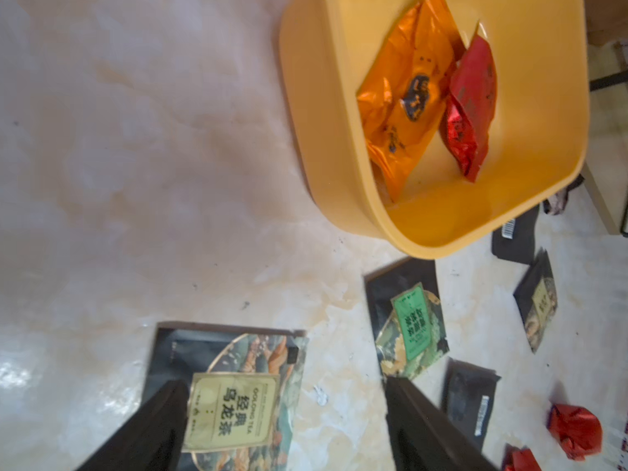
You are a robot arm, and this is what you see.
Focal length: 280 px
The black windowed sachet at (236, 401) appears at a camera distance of 15.8 centimetres.
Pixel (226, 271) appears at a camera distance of 15.3 centimetres.
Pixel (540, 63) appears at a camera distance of 25.3 centimetres.
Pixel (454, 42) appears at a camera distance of 20.9 centimetres.
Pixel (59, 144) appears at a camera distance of 11.0 centimetres.
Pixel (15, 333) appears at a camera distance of 10.4 centimetres.
